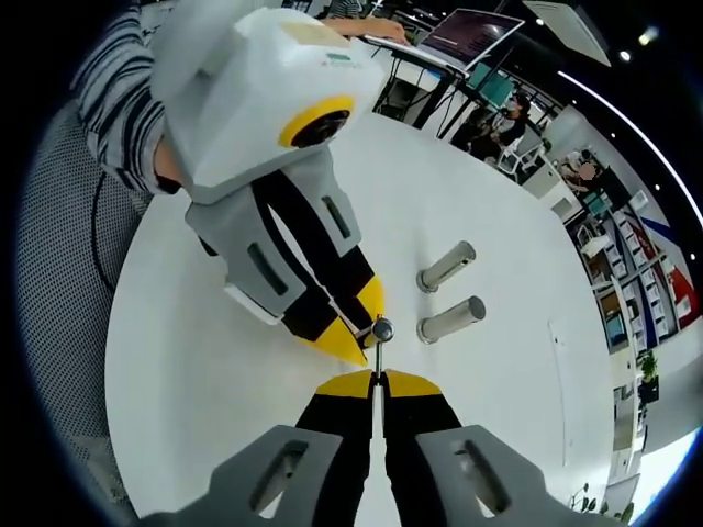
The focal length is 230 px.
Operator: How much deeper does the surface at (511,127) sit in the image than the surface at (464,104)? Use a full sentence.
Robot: Subtracting the depth of the surface at (464,104) from that of the surface at (511,127) gives 27.8 centimetres.
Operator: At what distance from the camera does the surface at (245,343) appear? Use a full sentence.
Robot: The range from the camera to the surface at (245,343) is 14.2 centimetres.
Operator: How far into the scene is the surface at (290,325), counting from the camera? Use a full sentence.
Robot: In camera coordinates, the surface at (290,325) has a depth of 10.7 centimetres.
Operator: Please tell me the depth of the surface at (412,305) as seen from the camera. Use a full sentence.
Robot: The camera depth at the surface at (412,305) is 21.1 centimetres.
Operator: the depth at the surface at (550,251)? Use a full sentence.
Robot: The distance between the lens and the surface at (550,251) is 45.7 centimetres.
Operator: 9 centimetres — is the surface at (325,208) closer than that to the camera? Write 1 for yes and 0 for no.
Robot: 0
